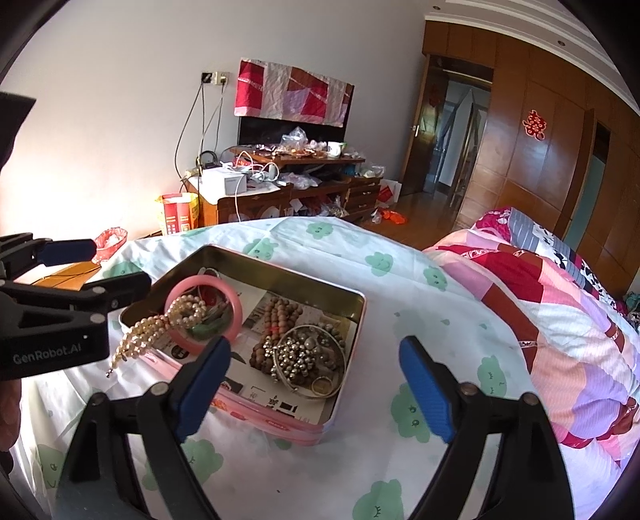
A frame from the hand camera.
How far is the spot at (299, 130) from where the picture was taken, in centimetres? It's about 134.4 centimetres away.
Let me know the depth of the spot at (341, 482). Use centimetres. It's about 12.9 centimetres away.
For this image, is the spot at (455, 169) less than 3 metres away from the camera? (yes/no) no
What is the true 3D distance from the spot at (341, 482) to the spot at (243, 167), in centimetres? approx 140.9 centimetres
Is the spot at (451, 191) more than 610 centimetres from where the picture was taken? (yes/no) no
